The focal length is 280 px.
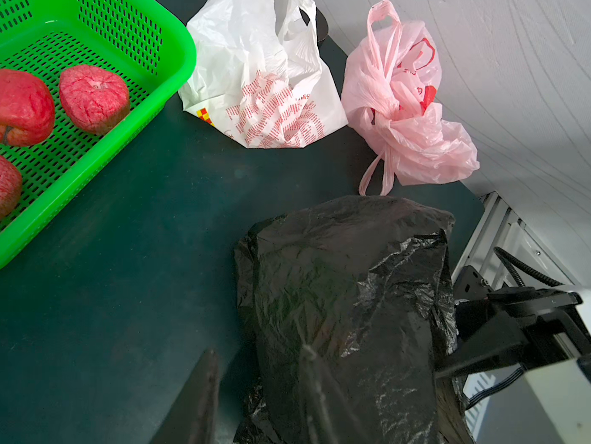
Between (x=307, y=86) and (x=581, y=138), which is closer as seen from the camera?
(x=307, y=86)

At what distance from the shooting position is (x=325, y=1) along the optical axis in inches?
24.70

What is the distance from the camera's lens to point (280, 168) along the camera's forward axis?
17.23 inches

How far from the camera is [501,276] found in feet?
1.872

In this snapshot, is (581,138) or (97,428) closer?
(97,428)

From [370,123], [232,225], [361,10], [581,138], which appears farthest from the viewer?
[361,10]

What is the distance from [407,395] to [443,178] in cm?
28.5

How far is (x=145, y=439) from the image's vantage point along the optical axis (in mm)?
271

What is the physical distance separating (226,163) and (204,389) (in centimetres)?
35.5

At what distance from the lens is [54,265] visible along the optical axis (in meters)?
0.275

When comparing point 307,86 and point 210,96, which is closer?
point 210,96

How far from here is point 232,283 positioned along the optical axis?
0.354m

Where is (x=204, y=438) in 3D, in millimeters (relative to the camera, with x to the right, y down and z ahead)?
(-24, 52, 73)

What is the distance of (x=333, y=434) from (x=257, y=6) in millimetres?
477

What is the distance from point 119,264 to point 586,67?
28.14 inches

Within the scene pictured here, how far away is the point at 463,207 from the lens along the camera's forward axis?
0.595 meters

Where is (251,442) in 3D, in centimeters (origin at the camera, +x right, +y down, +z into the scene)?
(-4.3, 19.1, 27.1)

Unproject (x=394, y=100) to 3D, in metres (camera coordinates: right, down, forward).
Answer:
(0.134, -0.159, 0.407)

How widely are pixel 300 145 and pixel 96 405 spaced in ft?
1.184

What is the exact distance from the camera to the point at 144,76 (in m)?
0.373

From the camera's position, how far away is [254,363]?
336mm

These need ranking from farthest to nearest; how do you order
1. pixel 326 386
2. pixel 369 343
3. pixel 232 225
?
pixel 232 225 > pixel 369 343 > pixel 326 386

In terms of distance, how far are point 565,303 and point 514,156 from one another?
44.1 centimetres
